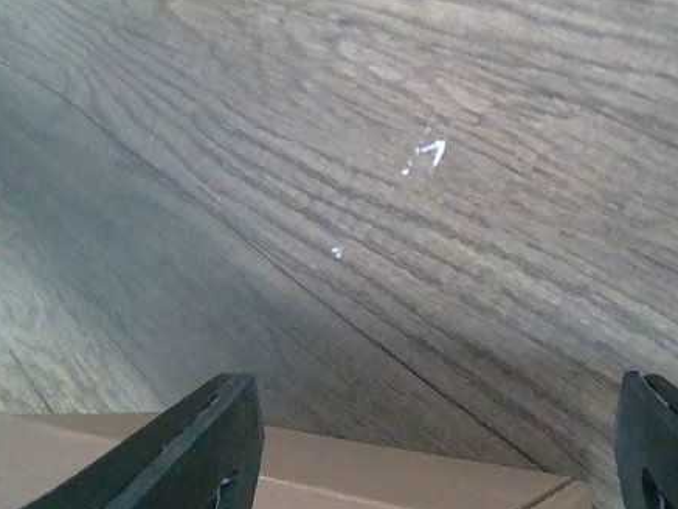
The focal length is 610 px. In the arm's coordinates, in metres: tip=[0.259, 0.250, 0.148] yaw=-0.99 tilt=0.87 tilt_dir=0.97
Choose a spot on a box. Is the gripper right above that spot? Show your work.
Box: pixel (335, 500)
Where the gripper would land: (594, 408)
Offset right in the image ≈ -0.046 m
Offset up in the image ≈ -0.020 m
Image right, in the arm's axes = (cos(yaw), sin(yaw)) = (cos(-0.99), sin(-0.99)) = (0.549, -0.836)
Image up, in the arm's axes = (-sin(yaw), cos(yaw)) = (0.836, 0.549)
Move = offset right · image right + offset up · image up = -0.046 · (0.549, -0.836) + (-0.020) · (0.836, 0.549) = (-0.042, 0.027) m
New position = tip + move = (0.259, 0.250) + (-0.042, 0.027) = (0.217, 0.277) m
Distance to move = √((-0.042)² + 0.027²) = 0.050 m
Lined up (within 0.02 m)? 0.050 ≥ 0.02, so no
